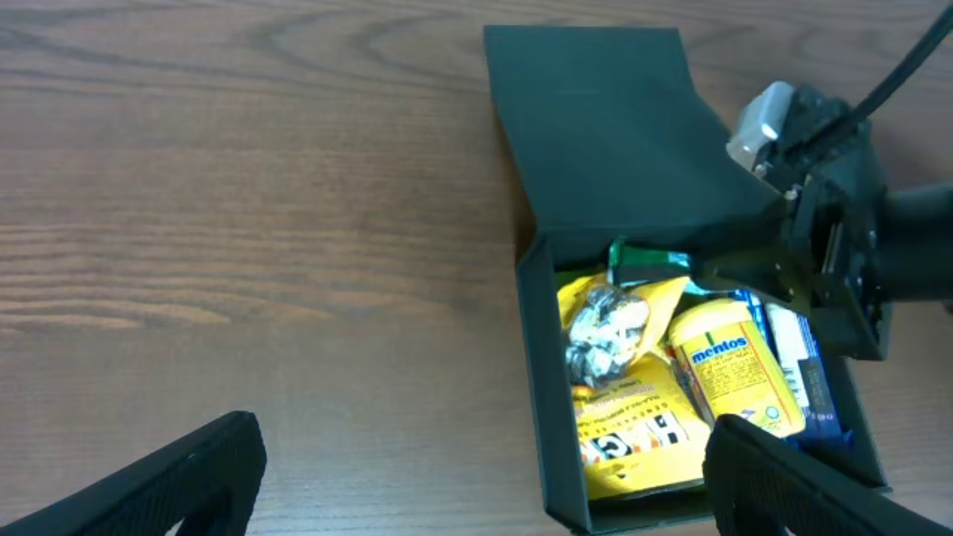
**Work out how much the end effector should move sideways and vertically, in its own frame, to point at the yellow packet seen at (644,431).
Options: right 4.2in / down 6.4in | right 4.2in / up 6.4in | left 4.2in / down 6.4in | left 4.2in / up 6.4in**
right 4.2in / down 6.4in

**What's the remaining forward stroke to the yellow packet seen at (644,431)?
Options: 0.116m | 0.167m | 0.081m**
0.167m

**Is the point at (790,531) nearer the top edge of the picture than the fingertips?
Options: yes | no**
no

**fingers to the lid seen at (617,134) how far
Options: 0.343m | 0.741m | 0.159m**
0.343m

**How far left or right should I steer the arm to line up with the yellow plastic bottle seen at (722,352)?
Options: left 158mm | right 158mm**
right 158mm

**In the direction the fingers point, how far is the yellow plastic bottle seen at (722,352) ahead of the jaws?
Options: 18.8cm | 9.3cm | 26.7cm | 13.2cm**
18.8cm

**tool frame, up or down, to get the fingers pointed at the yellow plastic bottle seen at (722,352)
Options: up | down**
down

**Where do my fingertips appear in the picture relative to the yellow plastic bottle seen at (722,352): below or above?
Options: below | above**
below

